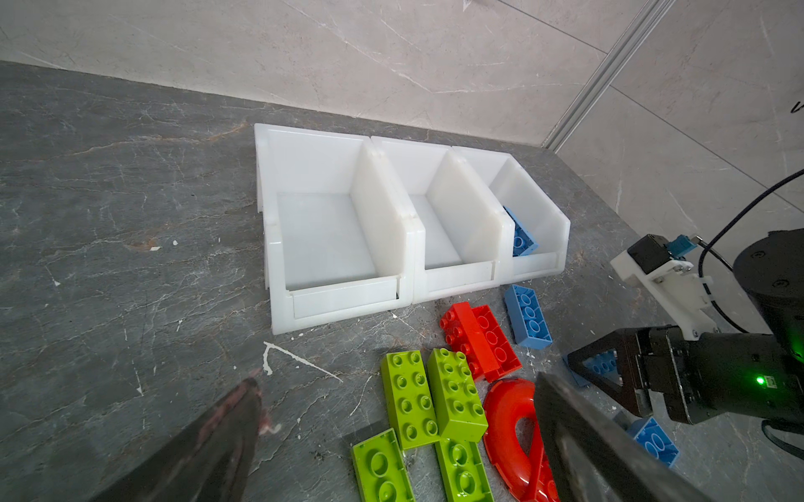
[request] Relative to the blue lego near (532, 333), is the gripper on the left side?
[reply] yes
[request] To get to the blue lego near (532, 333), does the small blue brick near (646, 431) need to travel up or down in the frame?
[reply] up
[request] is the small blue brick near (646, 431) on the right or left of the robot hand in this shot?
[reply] right
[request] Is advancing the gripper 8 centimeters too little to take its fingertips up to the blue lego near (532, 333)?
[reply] yes
